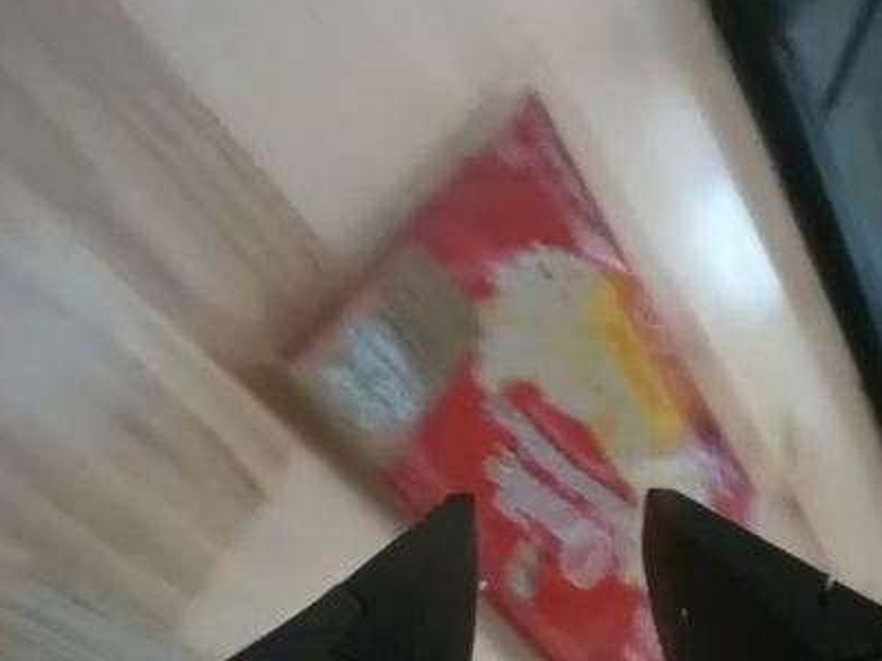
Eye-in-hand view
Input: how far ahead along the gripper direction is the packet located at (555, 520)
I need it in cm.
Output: approx. 7.8 cm
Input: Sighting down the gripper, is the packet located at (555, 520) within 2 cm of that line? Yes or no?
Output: no
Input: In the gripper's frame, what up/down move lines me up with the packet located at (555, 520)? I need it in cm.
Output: 4.5 cm down
